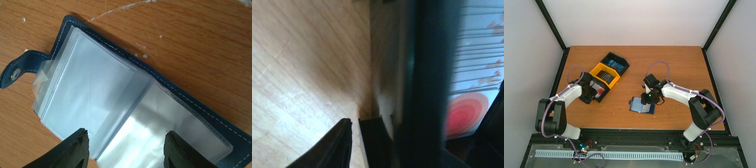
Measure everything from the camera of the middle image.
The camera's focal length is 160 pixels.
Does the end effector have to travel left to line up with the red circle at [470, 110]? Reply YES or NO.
NO.
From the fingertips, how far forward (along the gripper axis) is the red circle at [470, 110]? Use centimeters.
Approx. 3.3 centimeters.
